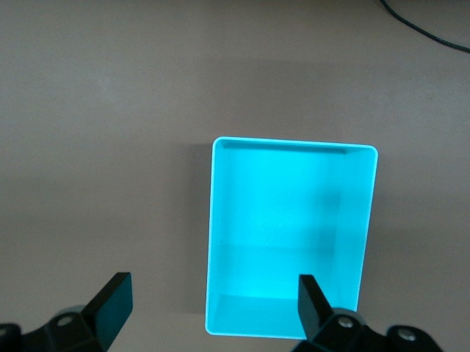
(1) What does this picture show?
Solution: It shows a view past two black gripper fingers of an empty bright blue container on a plain grey-brown surface.
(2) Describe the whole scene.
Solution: A bright blue, roughly rectangular plastic container sits empty on a plain grey-brown surface. Two dark gripper fingers reach in from the bottom edge, one of them overlapping the container. A thin dark cable curves across the top right corner.
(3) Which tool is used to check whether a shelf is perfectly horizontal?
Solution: A spirit level
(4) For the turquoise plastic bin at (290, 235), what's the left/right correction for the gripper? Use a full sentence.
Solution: In the left-right direction, the turquoise plastic bin at (290, 235) is displaced from the claw by 11.5 centimeters to the right.
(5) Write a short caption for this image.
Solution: Empty bright blue bin below a gripper
